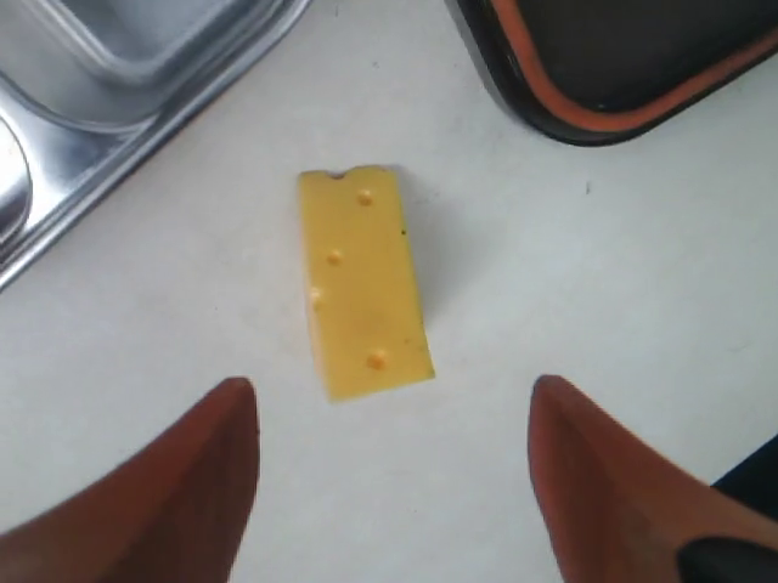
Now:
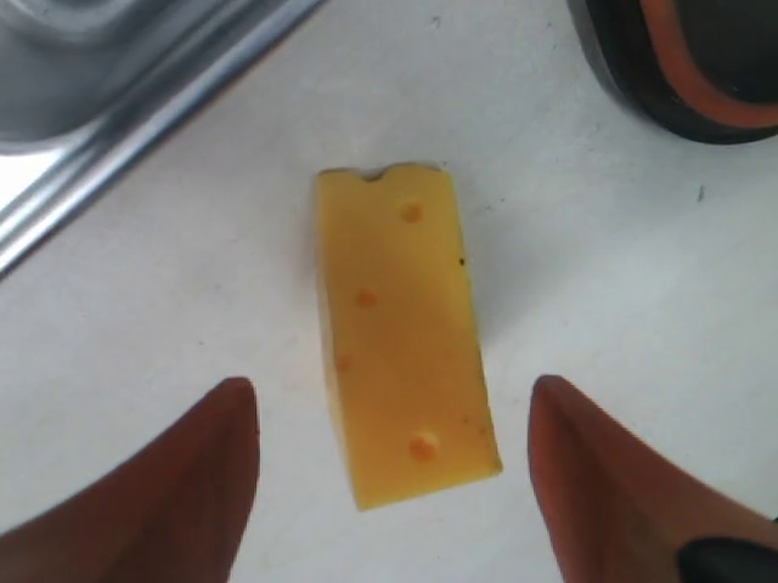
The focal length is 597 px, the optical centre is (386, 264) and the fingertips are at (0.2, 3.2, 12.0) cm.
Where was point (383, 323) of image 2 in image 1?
[346, 275]
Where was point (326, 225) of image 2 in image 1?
[304, 208]
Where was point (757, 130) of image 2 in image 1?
[618, 133]
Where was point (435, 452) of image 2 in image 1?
[385, 363]
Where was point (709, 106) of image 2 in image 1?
[570, 115]
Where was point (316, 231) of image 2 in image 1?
[297, 213]
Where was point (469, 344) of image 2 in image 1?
[410, 289]
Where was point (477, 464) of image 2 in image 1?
[416, 371]
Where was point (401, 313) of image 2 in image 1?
[359, 268]
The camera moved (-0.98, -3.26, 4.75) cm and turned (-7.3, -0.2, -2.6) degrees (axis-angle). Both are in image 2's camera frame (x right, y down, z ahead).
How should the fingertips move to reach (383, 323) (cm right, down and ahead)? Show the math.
Match in image 1: (346, 275)
Lens distortion: small
Without the rotation = (346, 275) rotated by (7.3, 0.2, 2.6) degrees = (349, 197)
Parallax in y = 197 - 323 = -126 px
Pixels from centre = 197 - 264 = -67 px
Depth = (focal length · move down - pixels from centre · move ahead) / parallax = (597 · (-3.26) - (-67) · 4.75) / (-126) = (-1946.22 - (-318.25)) / (-126) = -1627.97 / (-126) = 12.9 cm
Right of the camera = (x - centre x) · depth / focal length = (383 - 386) · 12.9 / 597 = -0.1 cm
Down from the camera = (y - centre y) · depth / focal length = (323 - 264) · 12.9 / 597 = 1.3 cm
From the fingertips = (right, down, depth) - fingertips = (-0.1, 1.3, 12.9) - (0.2, 3.2, 12.0) = (-0.3, -1.9, 0.9) cm
Between the fingers? no
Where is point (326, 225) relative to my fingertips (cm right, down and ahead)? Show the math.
Match in image 1: (304, 208)
Lens distortion: small
Without the rotation = (304, 208) rotated by (7.3, 0.2, 2.6) degrees = (309, 126)
Parallax in y = 126 - 225 = -99 px
Pixels from centre = 126 - 264 = -138 px
Depth = (focal length · move down - pixels from centre · move ahead) / parallax = (597 · (-3.26) - (-138) · 4.75) / (-99) = (-1946.22 - (-655.5)) / (-99) = -1290.72 / (-99) = 13.0 cm
Right of the camera = (x - centre x) · depth / focal length = (326 - 386) · 13.0 / 597 = -1.3 cm
Down from the camera = (y - centre y) · depth / focal length = (225 - 264) · 13.0 / 597 = -0.8 cm
From the fingertips = (right, down, depth) - fingertips = (-1.3, -0.8, 13.0) - (0.2, 3.2, 12.0) = (-1.5, -4.0, 1.0) cm
Between the fingers? no
